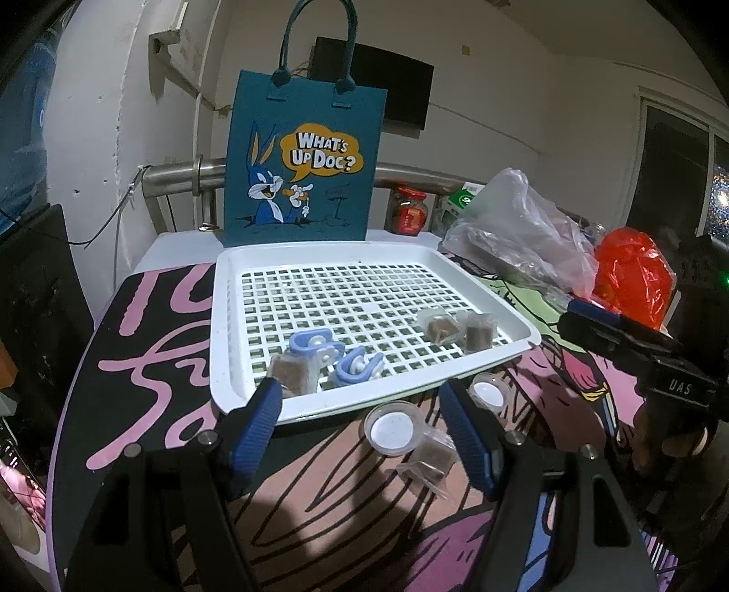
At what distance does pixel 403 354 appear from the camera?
24.6 cm

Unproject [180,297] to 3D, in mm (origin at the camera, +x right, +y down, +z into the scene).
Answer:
(-212, -12, 279)

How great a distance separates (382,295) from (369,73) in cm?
156.6

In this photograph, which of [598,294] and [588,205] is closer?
[598,294]

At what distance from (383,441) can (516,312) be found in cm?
22.8

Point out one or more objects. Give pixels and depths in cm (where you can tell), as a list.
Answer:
- loose packet [431, 460]: 15.2 cm
- white plastic tray [457, 273]: 37.8 cm
- red bag [634, 278]

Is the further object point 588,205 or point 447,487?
point 588,205

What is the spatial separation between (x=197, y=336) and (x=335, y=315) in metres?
0.141

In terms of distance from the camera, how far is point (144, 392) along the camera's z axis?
0.546ft

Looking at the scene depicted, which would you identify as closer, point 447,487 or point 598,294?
point 447,487

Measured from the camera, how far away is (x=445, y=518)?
0.133 meters

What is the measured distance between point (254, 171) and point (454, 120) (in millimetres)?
1840

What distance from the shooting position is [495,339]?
28.9 centimetres

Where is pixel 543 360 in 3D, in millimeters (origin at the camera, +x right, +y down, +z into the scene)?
(219, 64, 281)

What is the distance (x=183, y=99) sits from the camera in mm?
500

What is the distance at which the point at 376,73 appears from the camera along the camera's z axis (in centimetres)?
118.7

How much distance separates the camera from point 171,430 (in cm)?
15.0

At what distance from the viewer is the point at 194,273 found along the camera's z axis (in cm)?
31.9
